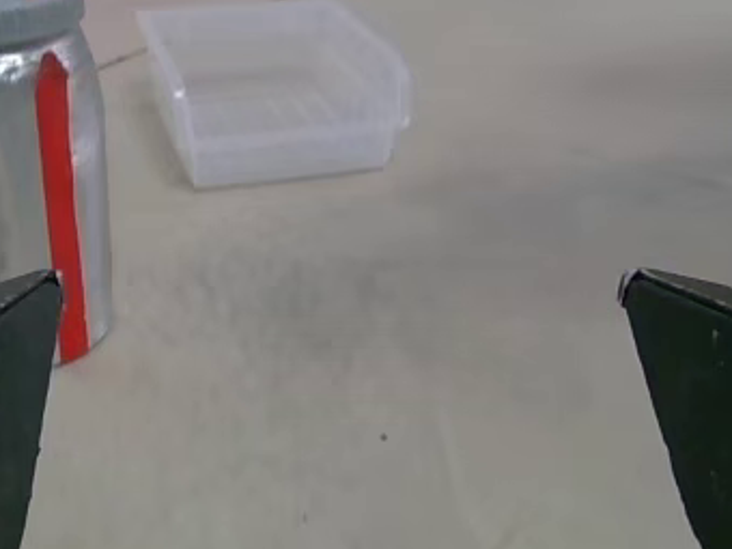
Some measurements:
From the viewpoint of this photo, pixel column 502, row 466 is 24.1 cm away.
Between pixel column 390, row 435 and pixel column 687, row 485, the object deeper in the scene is pixel column 390, row 435.
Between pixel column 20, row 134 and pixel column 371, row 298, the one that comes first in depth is pixel column 20, row 134.
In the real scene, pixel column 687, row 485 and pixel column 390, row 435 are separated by 15.6 cm, point to point.
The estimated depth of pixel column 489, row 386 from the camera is 26.7 cm.
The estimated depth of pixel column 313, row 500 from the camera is 22.5 cm.
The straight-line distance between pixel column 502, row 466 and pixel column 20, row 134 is 16.0 cm.
